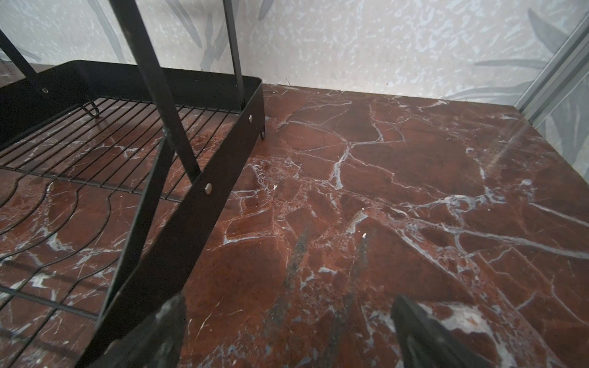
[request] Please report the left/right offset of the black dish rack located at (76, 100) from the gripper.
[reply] Left 309 mm.
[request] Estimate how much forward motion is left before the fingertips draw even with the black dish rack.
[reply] Roughly 255 mm.
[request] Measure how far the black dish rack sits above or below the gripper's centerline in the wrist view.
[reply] Up 57 mm.
